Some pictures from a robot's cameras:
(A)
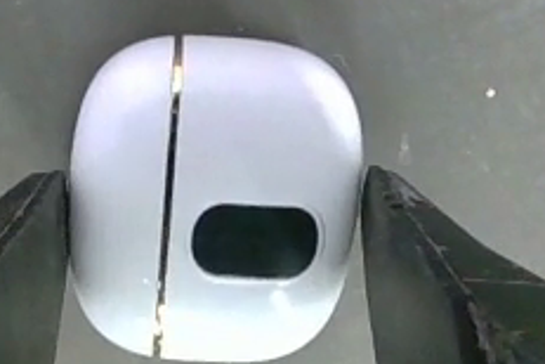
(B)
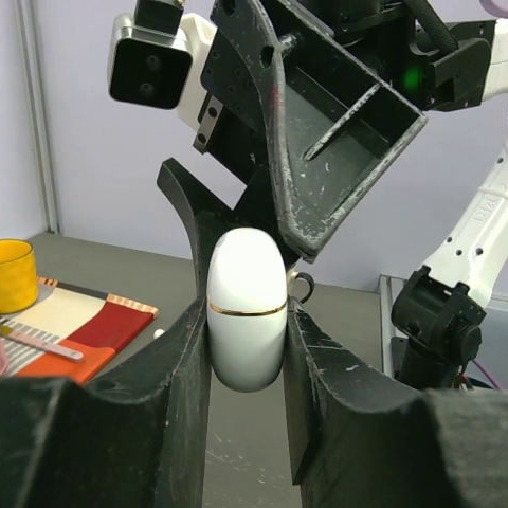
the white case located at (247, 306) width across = 22 millimetres.
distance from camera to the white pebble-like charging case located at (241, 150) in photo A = 135 millimetres.
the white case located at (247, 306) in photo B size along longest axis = 47 millimetres.
